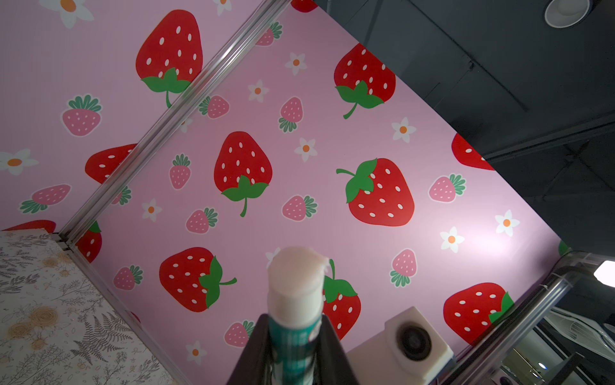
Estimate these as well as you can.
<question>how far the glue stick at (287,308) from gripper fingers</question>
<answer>The glue stick at (287,308) is 34 millimetres away.</answer>
